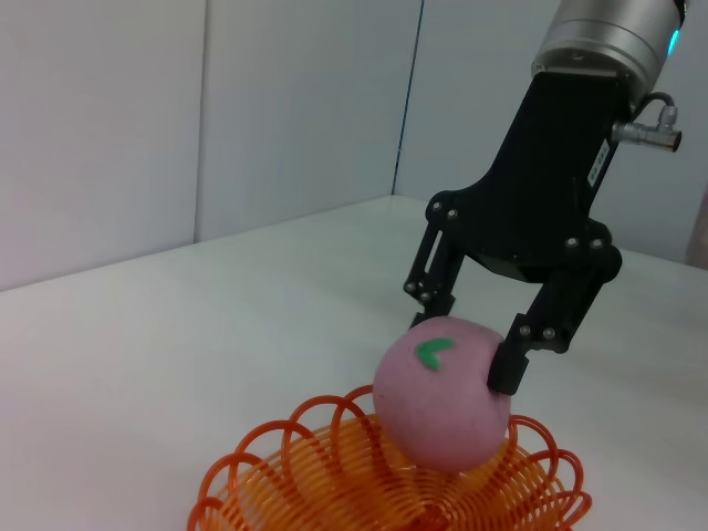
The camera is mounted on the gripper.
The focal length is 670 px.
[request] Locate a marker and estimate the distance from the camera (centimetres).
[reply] Not found
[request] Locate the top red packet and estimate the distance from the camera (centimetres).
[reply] No top red packet visible
[request] Can the camera see the peach right now? Yes or no?
[reply] Yes
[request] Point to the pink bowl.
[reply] No pink bowl in this image
